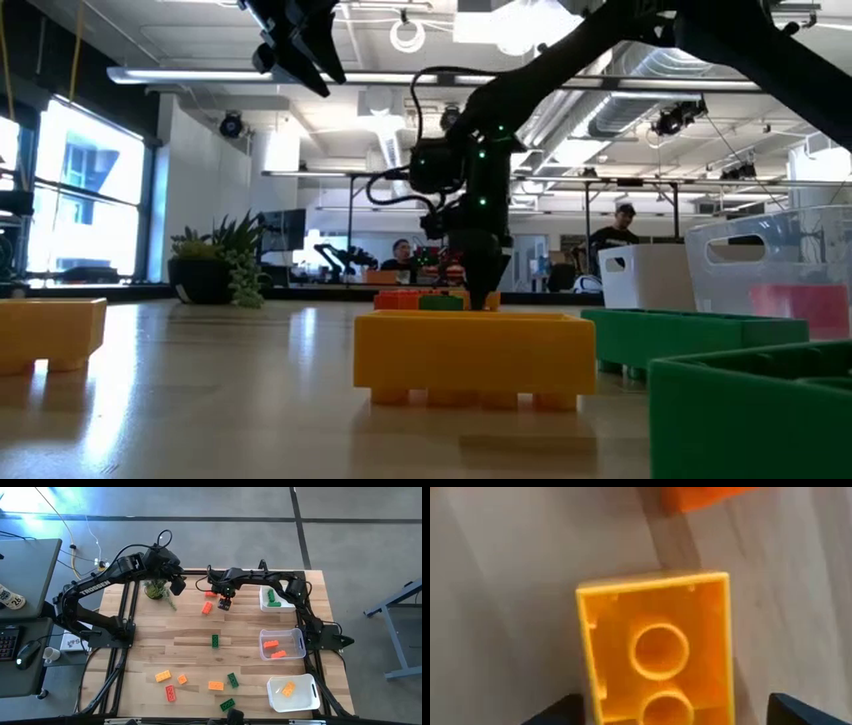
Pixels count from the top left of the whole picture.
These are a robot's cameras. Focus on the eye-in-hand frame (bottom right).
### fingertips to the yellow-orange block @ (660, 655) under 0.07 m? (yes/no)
Yes

